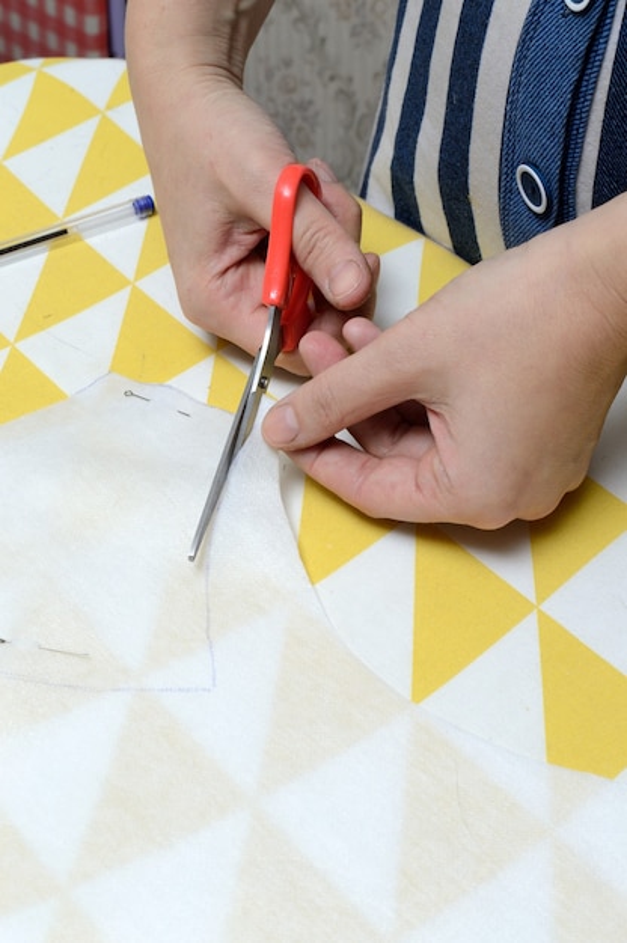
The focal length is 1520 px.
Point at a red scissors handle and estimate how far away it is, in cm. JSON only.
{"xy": [284, 261], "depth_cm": 59.5}
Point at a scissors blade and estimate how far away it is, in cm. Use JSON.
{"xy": [241, 421], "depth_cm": 59.7}
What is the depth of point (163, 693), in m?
0.539
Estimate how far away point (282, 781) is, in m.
0.524
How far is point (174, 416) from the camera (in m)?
0.617
